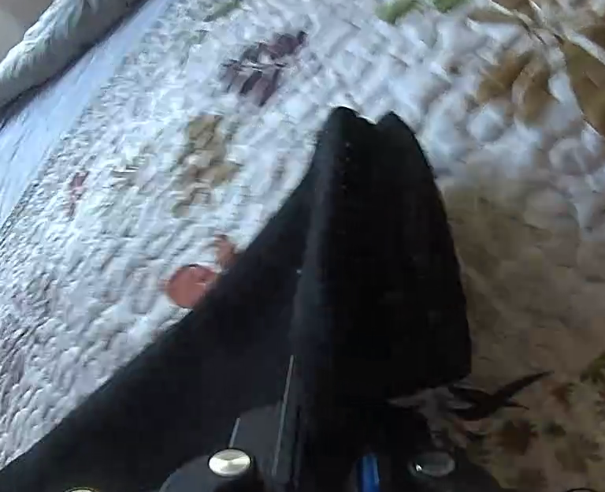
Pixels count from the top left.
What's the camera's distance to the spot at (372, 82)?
0.237 m
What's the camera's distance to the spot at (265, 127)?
0.284 m
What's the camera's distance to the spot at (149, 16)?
0.630 m
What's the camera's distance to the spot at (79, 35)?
0.886 m
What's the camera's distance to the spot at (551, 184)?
0.153 m
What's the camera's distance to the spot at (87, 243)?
0.382 m
